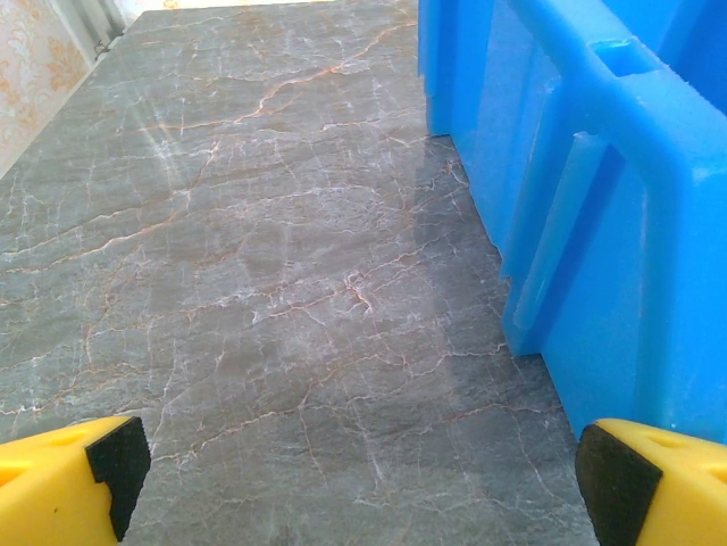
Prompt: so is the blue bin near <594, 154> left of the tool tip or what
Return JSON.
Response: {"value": false}

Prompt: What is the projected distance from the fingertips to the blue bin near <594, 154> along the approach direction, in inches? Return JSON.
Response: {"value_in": 1.2}

